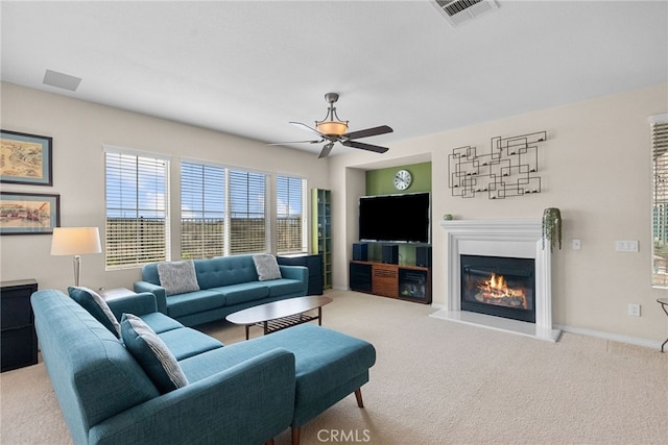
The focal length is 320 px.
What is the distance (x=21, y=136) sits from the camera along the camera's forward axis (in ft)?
10.6

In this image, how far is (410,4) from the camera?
2072 millimetres

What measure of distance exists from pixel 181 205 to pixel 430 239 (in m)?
3.86

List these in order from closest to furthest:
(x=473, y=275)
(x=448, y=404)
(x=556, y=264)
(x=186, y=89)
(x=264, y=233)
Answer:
(x=448, y=404) → (x=186, y=89) → (x=556, y=264) → (x=473, y=275) → (x=264, y=233)

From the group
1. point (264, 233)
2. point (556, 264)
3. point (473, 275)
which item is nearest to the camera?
point (556, 264)

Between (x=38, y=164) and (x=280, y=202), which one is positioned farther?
(x=280, y=202)

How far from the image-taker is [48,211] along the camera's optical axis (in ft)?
11.1

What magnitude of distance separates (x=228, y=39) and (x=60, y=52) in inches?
57.9

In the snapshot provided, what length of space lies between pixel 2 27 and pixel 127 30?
88 centimetres

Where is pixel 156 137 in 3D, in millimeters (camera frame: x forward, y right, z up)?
(4238, -2385, 1147)

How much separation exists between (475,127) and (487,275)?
214cm

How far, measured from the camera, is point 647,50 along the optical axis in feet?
8.66

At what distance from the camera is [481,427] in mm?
2062

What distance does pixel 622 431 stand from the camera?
79.2 inches

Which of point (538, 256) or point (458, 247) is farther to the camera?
point (458, 247)

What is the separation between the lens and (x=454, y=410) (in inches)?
88.9

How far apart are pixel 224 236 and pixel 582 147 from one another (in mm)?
4982

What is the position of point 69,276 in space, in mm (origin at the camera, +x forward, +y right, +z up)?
(3537, -2960, -607)

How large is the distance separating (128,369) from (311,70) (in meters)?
2.66

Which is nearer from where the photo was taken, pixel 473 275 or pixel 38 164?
pixel 38 164

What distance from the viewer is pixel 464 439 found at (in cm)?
196

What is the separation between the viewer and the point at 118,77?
3.07 metres

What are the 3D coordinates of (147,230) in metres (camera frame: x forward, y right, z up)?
(4.20, -2.47, -0.11)
